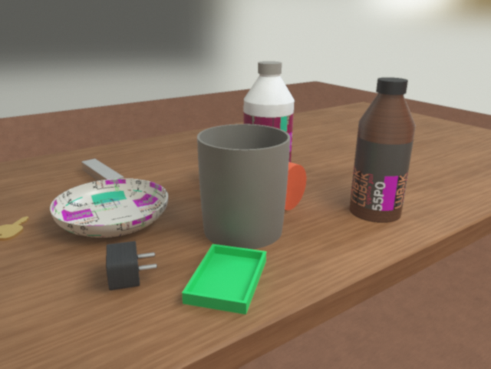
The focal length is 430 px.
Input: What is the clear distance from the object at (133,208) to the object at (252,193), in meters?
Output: 0.04
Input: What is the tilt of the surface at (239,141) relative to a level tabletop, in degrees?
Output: 89
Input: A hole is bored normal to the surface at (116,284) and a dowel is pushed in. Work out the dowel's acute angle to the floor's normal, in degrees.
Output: 88
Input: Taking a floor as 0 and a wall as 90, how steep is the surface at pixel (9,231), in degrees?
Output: 1
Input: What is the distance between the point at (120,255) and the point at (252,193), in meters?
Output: 0.13
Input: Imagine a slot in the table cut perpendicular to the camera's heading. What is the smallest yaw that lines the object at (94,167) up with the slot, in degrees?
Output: 50
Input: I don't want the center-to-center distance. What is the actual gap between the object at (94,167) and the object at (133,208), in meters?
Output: 0.03
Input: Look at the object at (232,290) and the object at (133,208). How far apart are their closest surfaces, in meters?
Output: 0.07
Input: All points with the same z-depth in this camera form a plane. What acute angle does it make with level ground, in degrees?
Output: 68
